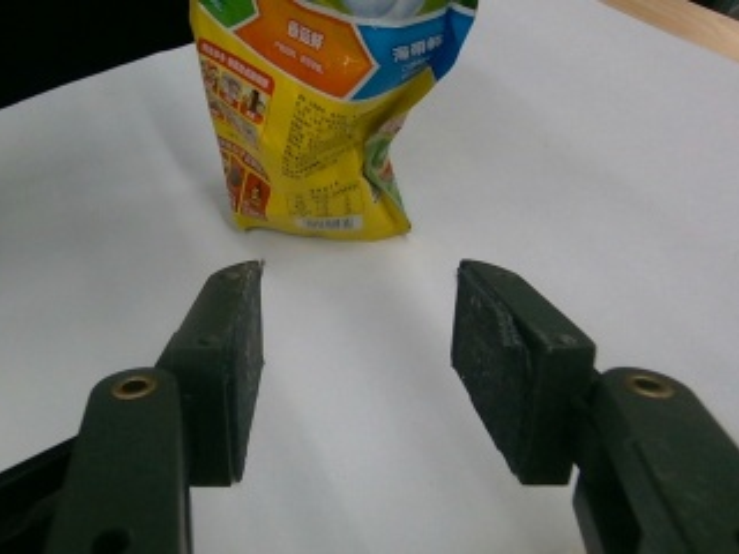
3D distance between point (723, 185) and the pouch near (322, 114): 0.236m
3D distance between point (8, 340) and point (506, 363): 0.263m
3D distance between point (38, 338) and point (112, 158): 0.135m
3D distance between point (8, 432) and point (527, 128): 0.333m
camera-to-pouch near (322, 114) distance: 0.198m
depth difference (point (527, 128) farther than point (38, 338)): 0.087m
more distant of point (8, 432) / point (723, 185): Point (723, 185)
